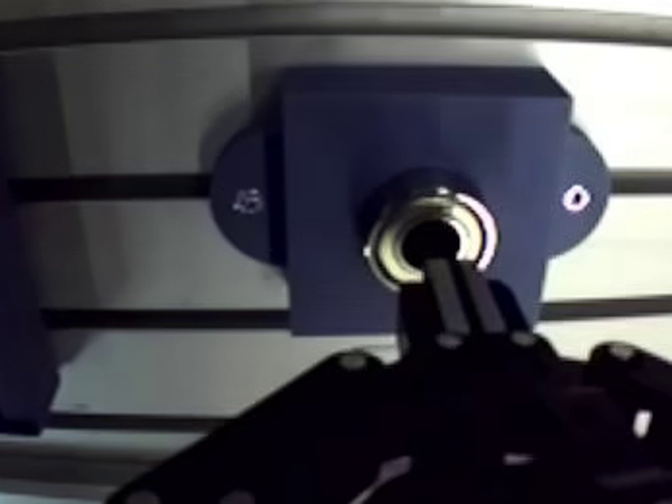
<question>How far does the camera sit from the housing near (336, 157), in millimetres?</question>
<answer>189 millimetres</answer>
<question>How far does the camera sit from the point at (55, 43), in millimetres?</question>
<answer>196 millimetres</answer>
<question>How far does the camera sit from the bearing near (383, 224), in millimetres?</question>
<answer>191 millimetres</answer>
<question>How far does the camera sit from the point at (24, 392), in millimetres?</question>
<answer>224 millimetres</answer>
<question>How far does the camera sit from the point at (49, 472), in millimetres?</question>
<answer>278 millimetres</answer>
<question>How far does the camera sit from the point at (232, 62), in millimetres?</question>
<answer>199 millimetres</answer>
